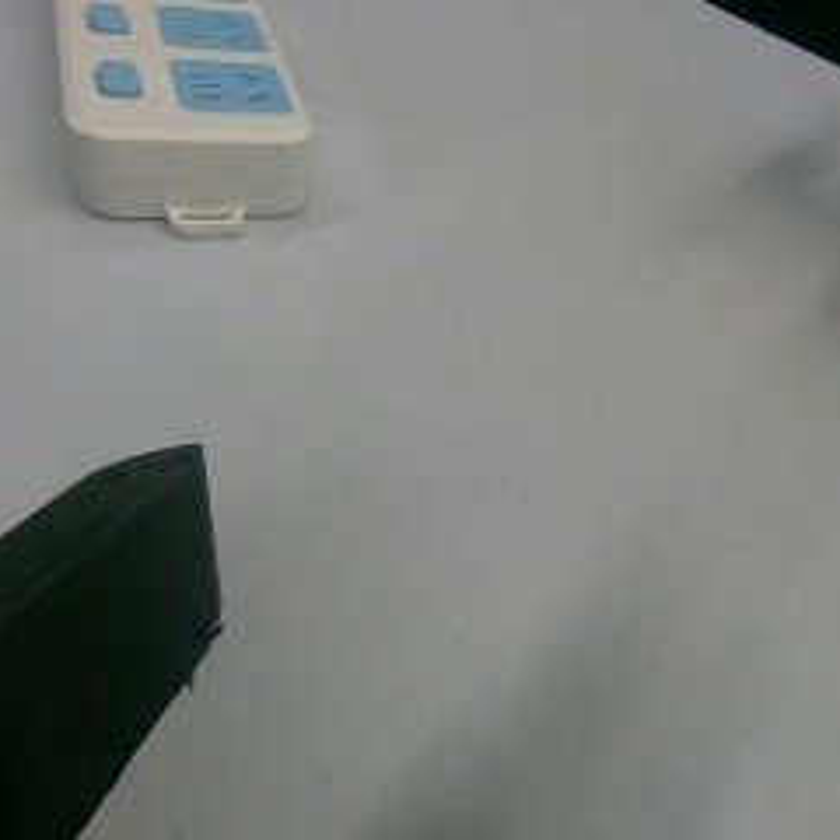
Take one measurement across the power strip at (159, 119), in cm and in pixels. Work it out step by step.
Real size ≈ 6.9 cm
Edges: (64, 119), (309, 119)
Apparent size = 309 - 64 = 245 px
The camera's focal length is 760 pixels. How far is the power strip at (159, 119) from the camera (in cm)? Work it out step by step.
Distance from the camera = focal length * real size / apparent size = 760 * 6.9 / 245 = 21.4 cm
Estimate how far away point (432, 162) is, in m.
0.302
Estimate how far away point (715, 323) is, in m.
0.276
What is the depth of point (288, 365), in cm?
21.0
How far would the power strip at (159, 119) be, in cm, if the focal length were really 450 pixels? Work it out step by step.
Distance from the camera = focal length * real size / apparent size = 450 * 6.9 / 245 = 12.7 cm
